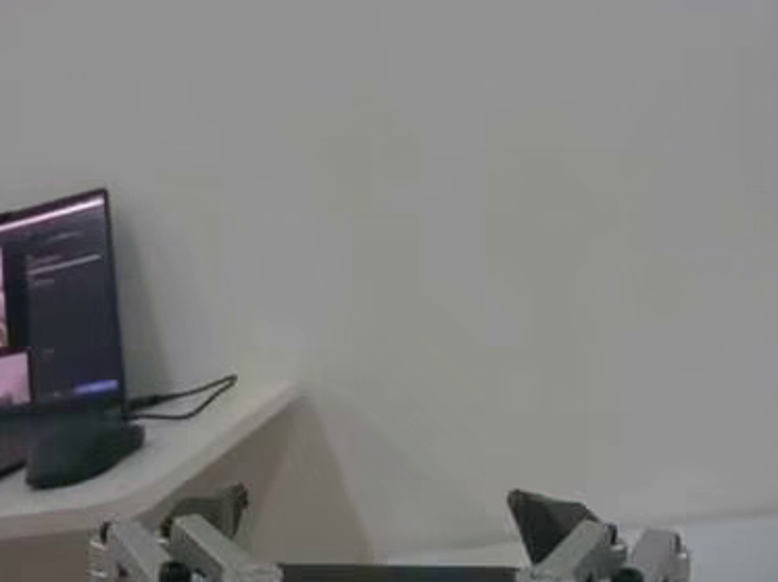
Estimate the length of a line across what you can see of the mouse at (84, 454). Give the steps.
Real size ≈ 8.7 cm
Edge pixels: (29, 467), (143, 442)
Size in the image = √((143 - 29)² + (467 - 442)²) = 117 px
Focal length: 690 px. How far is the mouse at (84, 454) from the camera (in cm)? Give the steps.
Depth = focal length × real size / size in the image = 690 × 8.7 / 117 = 51.3 cm
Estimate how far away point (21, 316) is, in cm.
77.2
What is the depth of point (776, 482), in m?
0.66
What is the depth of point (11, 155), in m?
0.80
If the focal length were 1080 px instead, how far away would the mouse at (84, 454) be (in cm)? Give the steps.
Depth = focal length × real size / size in the image = 1080 × 8.7 / 117 = 80.3 cm
